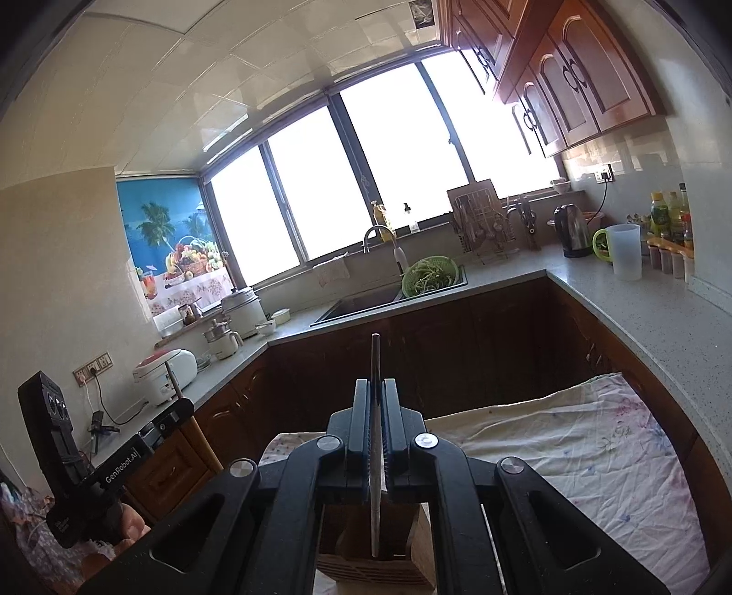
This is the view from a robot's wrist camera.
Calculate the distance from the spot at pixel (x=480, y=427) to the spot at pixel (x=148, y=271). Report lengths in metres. 2.008 metres
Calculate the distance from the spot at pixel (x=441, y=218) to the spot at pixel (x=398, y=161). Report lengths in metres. 0.489 metres
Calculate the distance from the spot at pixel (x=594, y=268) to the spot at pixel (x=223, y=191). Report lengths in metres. 2.622 metres
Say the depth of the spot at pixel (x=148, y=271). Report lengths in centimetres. 142.5 centimetres
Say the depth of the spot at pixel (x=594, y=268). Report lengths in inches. 30.7 inches
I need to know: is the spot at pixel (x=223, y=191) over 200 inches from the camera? no
